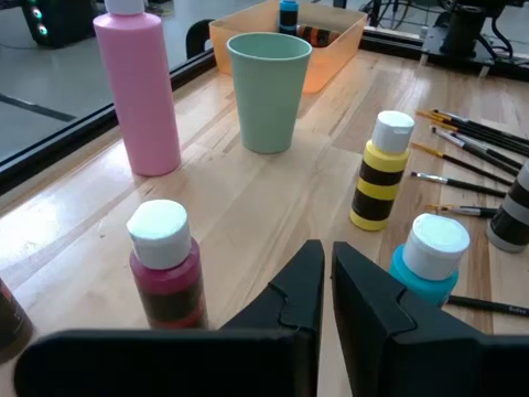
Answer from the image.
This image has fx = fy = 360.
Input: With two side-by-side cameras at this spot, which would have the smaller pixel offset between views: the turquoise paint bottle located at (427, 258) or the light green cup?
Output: the light green cup
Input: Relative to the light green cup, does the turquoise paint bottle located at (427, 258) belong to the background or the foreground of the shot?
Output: the foreground
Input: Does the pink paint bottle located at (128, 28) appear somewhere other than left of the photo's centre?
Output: no
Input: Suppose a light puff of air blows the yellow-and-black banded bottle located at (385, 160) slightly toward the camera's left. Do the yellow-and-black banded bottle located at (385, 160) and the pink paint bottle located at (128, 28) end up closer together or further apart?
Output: closer together
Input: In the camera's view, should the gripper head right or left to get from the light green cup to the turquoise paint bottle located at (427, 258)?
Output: right
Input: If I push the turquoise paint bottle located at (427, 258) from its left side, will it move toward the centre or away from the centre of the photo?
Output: away from the centre
